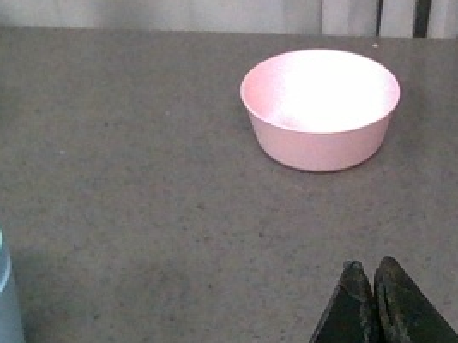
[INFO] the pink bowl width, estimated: 0.110 m
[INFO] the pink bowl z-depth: 0.564 m
